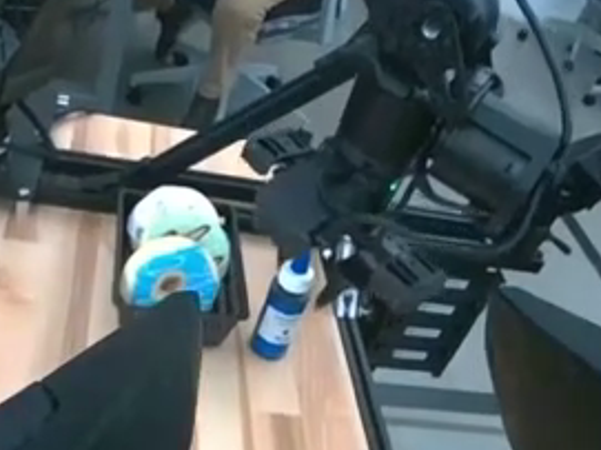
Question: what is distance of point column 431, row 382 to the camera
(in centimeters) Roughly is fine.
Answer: 195 cm.

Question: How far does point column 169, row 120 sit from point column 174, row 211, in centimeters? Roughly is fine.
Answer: 180 cm.

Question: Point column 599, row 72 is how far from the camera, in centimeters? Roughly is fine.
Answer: 442 cm.

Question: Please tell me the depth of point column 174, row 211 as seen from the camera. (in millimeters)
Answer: 646 mm.

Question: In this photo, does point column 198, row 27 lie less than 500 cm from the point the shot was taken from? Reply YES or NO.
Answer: YES.

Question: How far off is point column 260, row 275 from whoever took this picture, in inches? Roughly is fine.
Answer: 29 in.

